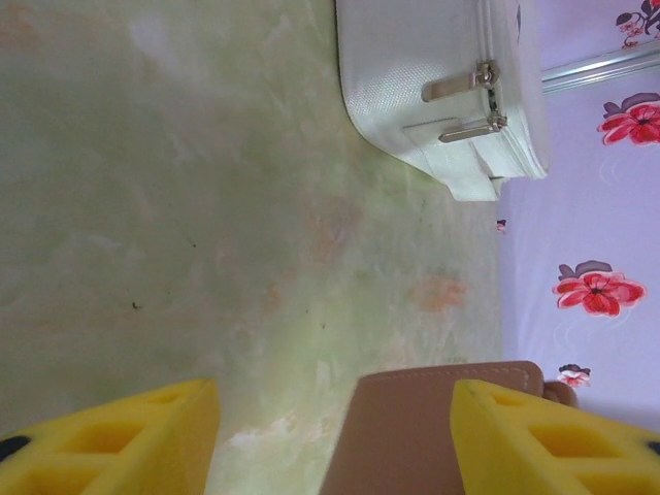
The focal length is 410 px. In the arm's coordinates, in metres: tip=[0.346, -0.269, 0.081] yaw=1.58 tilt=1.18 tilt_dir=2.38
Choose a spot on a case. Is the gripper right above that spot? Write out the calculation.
Case: pixel (433, 83)
Going straight down, the gripper lands at: (155, 361)
Offset right in the image ~ 0.104 m
Offset up in the image ~ 0.141 m
Image right, in the arm's axes = (cos(yaw), sin(yaw)) = (cos(1.58), sin(1.58)) = (-0.009, 1.000)
Image up, in the arm's axes = (-sin(yaw), cos(yaw)) = (-1.000, -0.009)
Move = offset right * image right + offset up * image up = 0.104 * (-0.009, 1.000) + 0.141 * (-1.000, -0.009) = (-0.142, 0.103) m
New position = tip + move = (0.346, -0.269) + (-0.142, 0.103) = (0.204, -0.166) m
Distance to move = sqrt((-0.142)**2 + 0.103**2) = 0.175 m
Lined up (within 0.02 m)? 0.175 >= 0.02, so no
